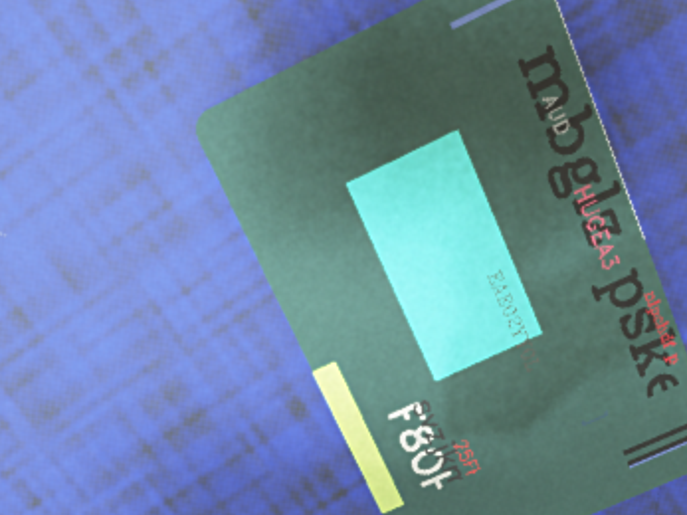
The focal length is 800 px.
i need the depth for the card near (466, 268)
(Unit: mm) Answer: Approx. 125mm.
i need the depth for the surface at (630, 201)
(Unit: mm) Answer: Approx. 126mm.
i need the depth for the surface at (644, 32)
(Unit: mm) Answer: Approx. 123mm.
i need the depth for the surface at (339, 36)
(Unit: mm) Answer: Approx. 117mm.
